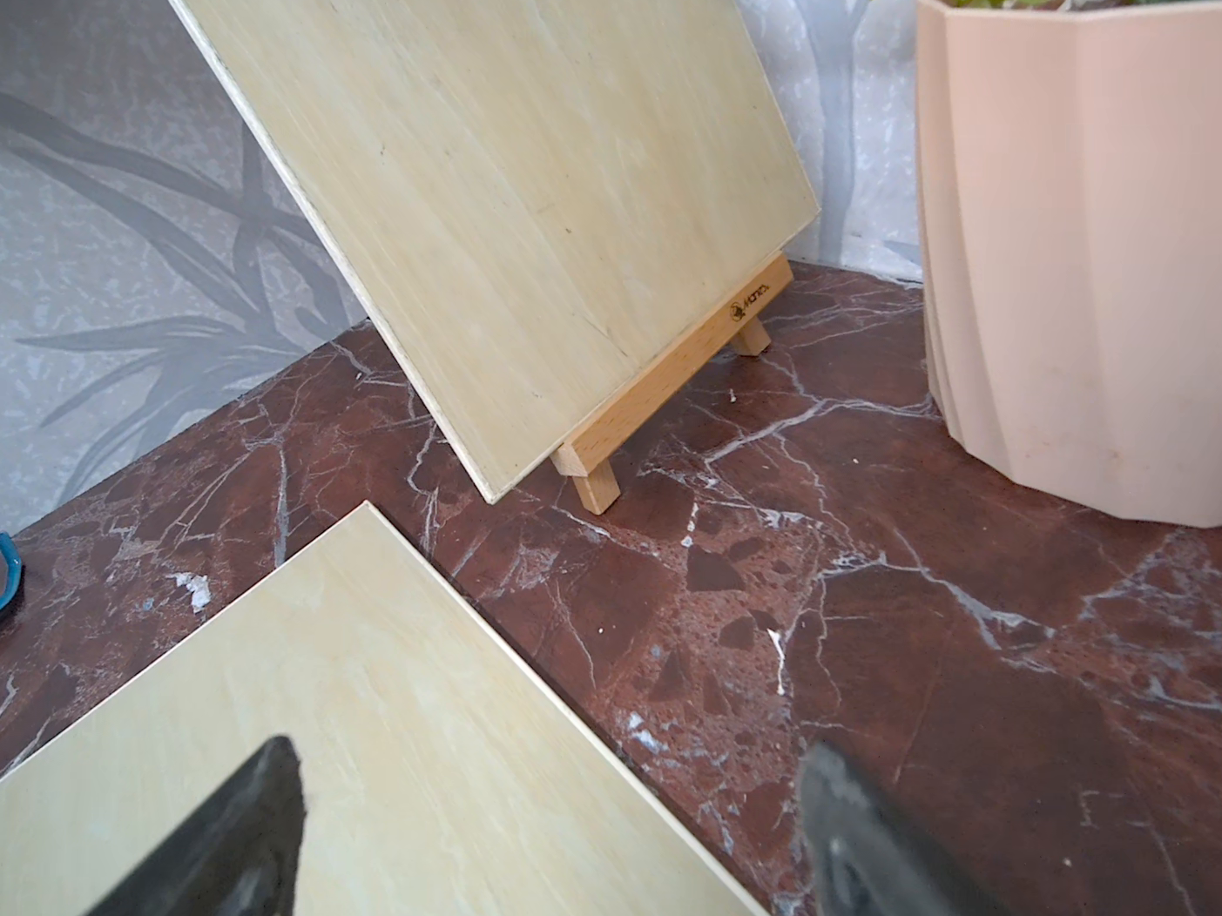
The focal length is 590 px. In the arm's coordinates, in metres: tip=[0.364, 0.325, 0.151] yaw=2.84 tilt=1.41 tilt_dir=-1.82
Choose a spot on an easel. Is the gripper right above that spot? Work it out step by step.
Easel: at (679, 365)
Going straight down, the gripper lands: below the image
Gap right in the image ≈ 0.050 m
Gap up in the image ≈ 0.230 m
Image right, in the arm's axes = (cos(yaw), sin(yaw)) = (cos(2.84), sin(2.84)) = (-0.955, 0.297)
Image up, in the arm's axes = (-sin(yaw), cos(yaw)) = (-0.297, -0.955)
Move = gap right × image right + gap up × image up = 0.050 × (-0.955, 0.297) + 0.230 × (-0.297, -0.955) = (-0.116, -0.205) m
New position = tip + move = (0.364, 0.325) + (-0.116, -0.205) = (0.248, 0.120) m
Distance to move = √((-0.116)² + (-0.205)²) = 0.236 m
Lined up (within 0.02 m)? 0.236 ≥ 0.02, so no
